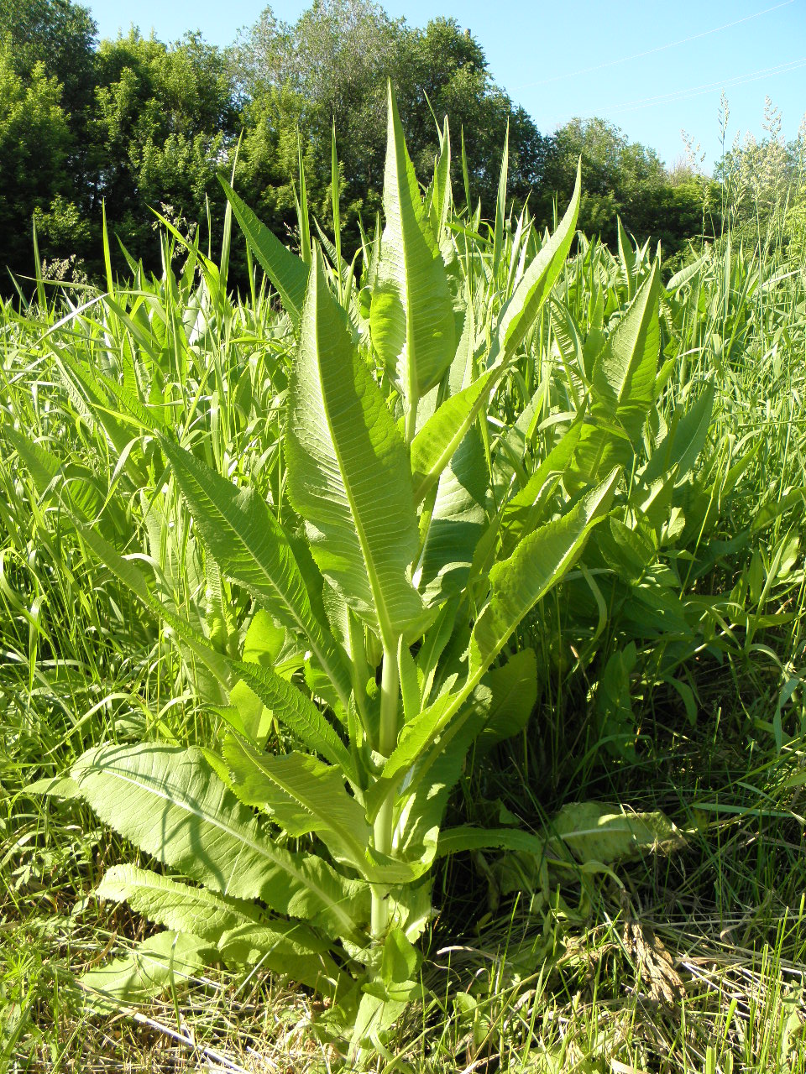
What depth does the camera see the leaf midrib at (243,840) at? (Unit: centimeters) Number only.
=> 115.4
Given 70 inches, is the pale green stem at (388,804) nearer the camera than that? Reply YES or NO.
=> YES
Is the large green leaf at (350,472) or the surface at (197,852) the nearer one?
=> large green leaf at (350,472)
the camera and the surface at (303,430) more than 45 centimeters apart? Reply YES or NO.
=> YES
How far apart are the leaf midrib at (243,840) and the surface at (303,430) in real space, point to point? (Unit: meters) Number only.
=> 0.492
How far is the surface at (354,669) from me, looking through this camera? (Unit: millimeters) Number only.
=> 1108
